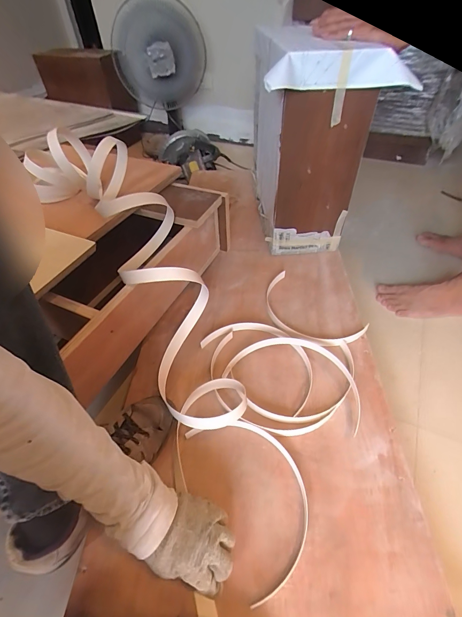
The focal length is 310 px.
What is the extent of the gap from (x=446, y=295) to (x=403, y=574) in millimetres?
623

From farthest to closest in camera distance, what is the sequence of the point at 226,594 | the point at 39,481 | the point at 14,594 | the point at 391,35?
the point at 391,35 → the point at 14,594 → the point at 226,594 → the point at 39,481

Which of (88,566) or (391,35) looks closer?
(88,566)

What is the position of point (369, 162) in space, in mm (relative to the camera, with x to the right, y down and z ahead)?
(663, -699, 1490)

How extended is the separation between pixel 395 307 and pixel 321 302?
0.266 meters

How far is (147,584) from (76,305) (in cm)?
40.5

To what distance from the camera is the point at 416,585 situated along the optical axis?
0.392 metres

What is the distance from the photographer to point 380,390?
576 millimetres

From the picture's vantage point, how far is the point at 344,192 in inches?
28.29

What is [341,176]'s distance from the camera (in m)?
0.695

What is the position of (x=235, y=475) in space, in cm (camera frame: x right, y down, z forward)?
(0.7, 26.1, 48.6)

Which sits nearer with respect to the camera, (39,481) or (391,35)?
(39,481)

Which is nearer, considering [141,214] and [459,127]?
[141,214]

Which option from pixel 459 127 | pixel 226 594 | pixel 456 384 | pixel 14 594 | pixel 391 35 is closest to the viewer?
pixel 226 594

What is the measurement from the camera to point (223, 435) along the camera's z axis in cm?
52.3

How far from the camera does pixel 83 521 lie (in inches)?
15.56

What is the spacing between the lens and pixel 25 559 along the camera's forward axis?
376 mm

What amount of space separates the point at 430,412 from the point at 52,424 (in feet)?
2.332

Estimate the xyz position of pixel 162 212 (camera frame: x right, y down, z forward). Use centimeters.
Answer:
(-14.4, -20.0, 64.9)

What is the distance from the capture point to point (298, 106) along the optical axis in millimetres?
555

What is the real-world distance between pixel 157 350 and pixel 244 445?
0.864ft

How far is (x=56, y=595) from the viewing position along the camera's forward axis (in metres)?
0.524

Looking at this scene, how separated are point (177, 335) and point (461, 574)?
23.42 inches
